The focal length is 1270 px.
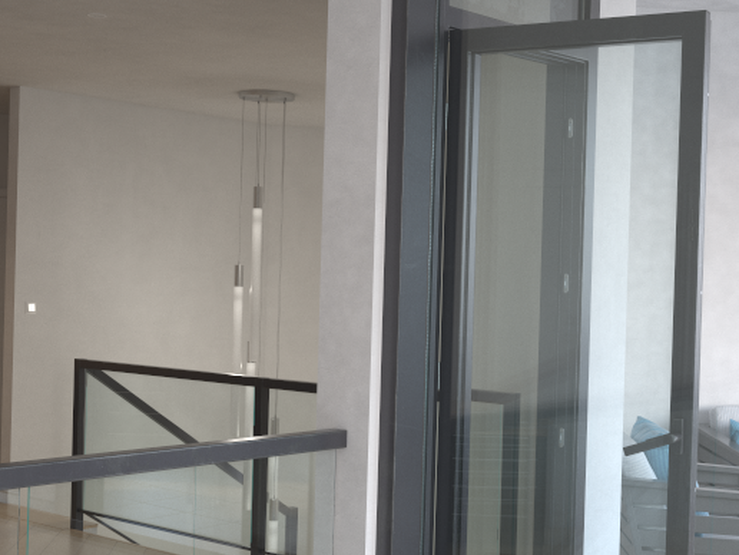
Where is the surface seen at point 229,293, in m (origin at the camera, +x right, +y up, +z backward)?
(-1.06, -0.12, -9.71)

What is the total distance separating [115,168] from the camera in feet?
29.2

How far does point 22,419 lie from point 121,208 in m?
1.60

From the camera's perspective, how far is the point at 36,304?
27.7 feet

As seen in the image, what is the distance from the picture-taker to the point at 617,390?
10.4 ft

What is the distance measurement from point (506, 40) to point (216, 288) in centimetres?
642

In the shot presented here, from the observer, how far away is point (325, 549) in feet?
11.6

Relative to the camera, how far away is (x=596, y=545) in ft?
10.5

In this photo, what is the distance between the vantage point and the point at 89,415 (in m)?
7.49

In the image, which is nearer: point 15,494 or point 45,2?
point 15,494

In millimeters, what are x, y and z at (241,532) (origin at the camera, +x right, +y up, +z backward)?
(-331, -659, -3287)

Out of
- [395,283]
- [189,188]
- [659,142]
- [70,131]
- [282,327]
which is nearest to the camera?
[659,142]

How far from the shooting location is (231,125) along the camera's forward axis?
31.8 ft

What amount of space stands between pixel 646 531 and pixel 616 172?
0.90m

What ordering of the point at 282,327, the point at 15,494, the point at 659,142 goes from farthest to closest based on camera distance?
1. the point at 282,327
2. the point at 659,142
3. the point at 15,494

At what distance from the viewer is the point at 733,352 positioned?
9.76 ft

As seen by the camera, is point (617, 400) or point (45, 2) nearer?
point (617, 400)

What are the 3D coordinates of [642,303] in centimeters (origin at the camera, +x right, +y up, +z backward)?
(68, -6, -314)

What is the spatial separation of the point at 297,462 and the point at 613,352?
905mm

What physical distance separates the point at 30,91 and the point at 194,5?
122 inches

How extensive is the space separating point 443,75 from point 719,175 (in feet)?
2.95

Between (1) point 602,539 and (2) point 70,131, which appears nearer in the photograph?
(1) point 602,539

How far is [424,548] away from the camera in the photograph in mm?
3576
